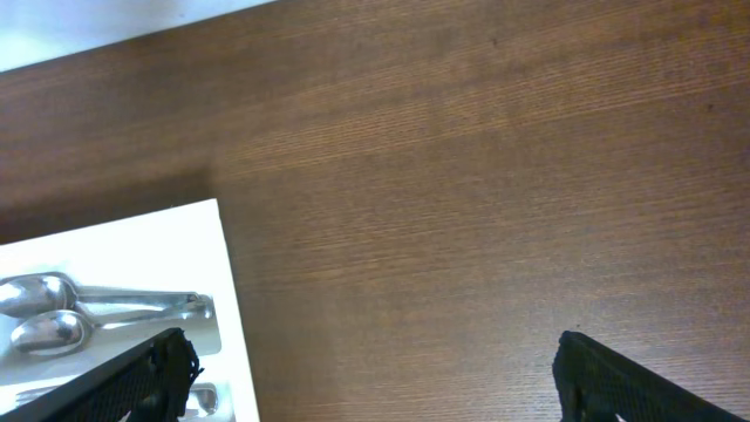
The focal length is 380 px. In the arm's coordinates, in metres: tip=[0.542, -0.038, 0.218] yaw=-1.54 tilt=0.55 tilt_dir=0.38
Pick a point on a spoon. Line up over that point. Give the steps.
Spoon: at (35, 293)
Spot straight below the gripper: (427, 276)
Error right in the image ≈ -0.347 m
Error up in the image ≈ -0.022 m
Image right, in the arm's axes = (cos(yaw), sin(yaw)) = (cos(-1.54), sin(-1.54)) = (0.031, -1.000)
Image up, in the arm's axes = (-sin(yaw), cos(yaw)) = (1.000, 0.031)
Move = error right × image right + error up × image up = -0.347 × (0.031, -1.000) + (-0.022) × (1.000, 0.031) = (-0.033, 0.346) m
Goal = tip + move = (0.542, -0.038) + (-0.033, 0.346) = (0.509, 0.308) m
Distance to move = √((-0.033)² + 0.346²) = 0.348 m
Lined up to begin with (within 0.02 m)? 0.348 ≥ 0.02, so no
